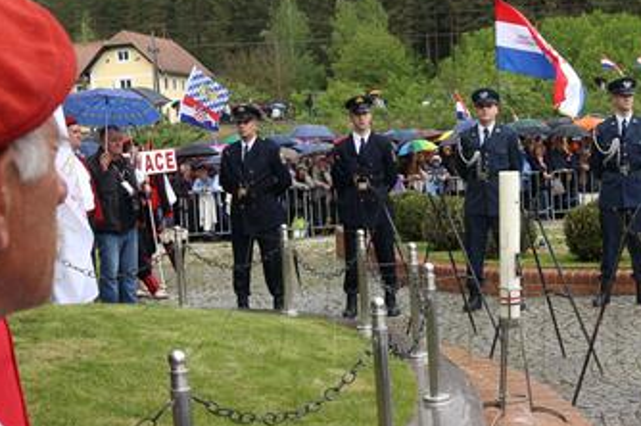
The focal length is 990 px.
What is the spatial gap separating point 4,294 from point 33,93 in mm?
311

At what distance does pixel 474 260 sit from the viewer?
12.3 m

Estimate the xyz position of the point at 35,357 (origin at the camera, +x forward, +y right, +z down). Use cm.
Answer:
(639, -178, 92)

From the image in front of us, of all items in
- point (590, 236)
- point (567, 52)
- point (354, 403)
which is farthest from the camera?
point (567, 52)

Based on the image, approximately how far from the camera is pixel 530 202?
19.3 meters

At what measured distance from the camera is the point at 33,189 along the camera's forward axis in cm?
141

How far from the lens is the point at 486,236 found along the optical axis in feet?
40.9

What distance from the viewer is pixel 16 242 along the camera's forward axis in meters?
1.39

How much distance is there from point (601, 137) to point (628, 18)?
2088 inches

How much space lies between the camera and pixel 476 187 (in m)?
12.1

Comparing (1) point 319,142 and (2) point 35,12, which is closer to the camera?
(2) point 35,12

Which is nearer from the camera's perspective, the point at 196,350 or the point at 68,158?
the point at 68,158

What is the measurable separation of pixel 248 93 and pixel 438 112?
87.6 ft

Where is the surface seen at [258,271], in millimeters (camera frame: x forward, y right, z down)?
(16470, -1002, 979)

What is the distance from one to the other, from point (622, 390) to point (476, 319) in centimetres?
336

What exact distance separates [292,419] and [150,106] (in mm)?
11315

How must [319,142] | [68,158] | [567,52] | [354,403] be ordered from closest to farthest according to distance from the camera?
[68,158]
[354,403]
[319,142]
[567,52]

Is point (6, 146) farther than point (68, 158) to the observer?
No

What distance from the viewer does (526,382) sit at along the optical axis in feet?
22.1

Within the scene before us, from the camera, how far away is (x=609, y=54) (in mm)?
57712

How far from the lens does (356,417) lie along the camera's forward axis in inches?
225

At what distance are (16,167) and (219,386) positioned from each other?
4894 mm

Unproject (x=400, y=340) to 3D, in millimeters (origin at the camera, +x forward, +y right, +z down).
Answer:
(8403, 686, 1094)
